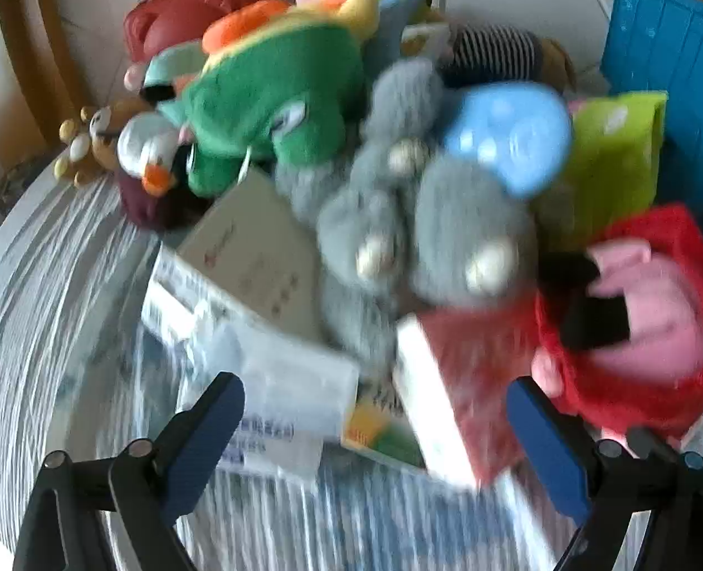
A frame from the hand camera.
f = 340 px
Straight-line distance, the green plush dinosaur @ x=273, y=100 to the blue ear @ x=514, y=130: 12 cm.
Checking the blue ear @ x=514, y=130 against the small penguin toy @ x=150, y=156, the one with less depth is the blue ear.
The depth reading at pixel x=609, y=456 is 6 cm.
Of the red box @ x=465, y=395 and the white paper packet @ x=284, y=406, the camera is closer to the red box.
